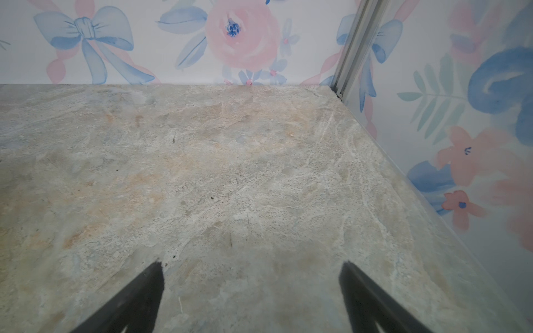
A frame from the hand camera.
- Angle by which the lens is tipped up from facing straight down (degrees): 43
